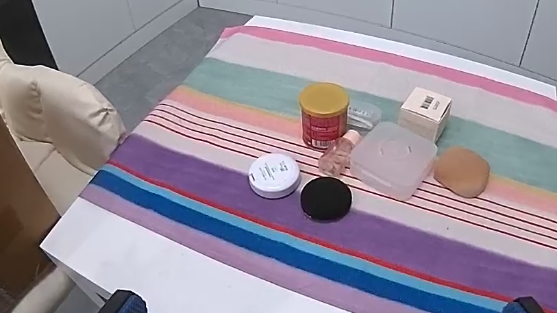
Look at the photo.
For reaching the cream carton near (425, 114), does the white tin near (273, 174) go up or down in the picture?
up

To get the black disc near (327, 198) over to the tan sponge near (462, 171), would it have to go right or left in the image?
right

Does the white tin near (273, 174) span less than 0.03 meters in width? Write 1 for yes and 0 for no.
0

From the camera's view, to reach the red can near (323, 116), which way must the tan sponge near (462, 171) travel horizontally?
left

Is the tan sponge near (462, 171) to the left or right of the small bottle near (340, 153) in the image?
right

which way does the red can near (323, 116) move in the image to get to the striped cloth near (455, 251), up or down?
down

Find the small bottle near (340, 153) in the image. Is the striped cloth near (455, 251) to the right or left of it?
right

